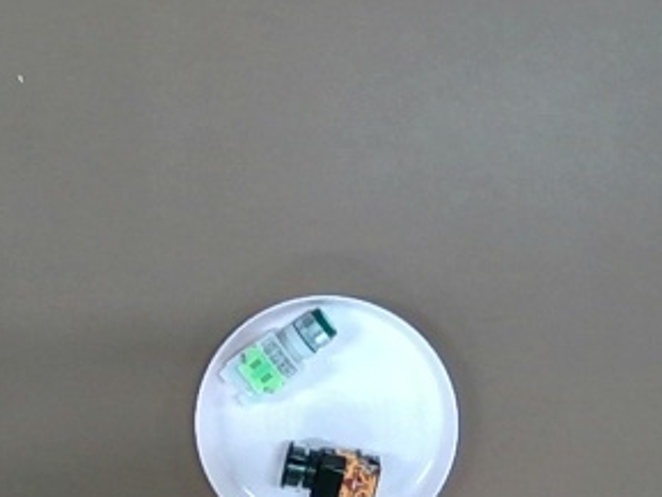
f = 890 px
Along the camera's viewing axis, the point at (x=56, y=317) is 63.7 centimetres out.
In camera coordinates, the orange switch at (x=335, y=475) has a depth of 59.8 centimetres.
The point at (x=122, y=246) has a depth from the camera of 63.3 centimetres.
